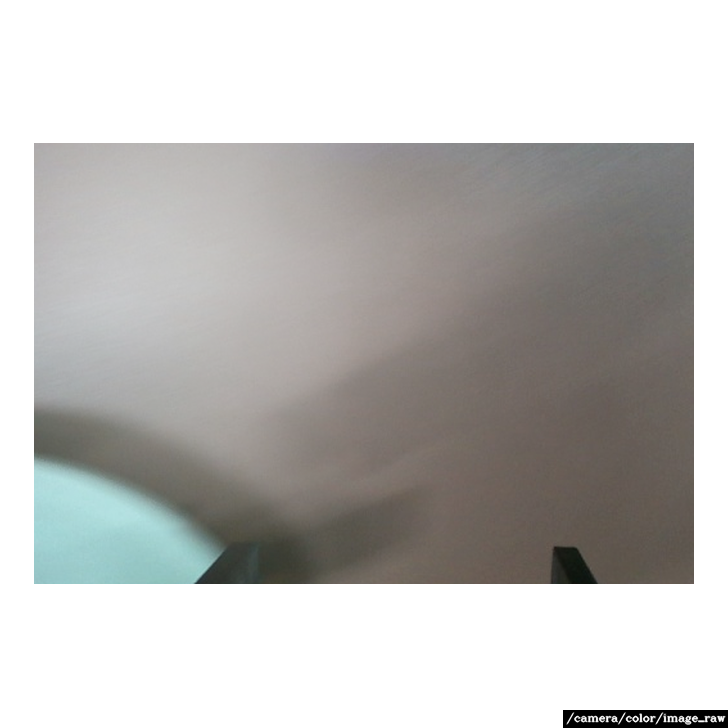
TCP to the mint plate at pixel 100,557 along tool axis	25 millimeters
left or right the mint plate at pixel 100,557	left
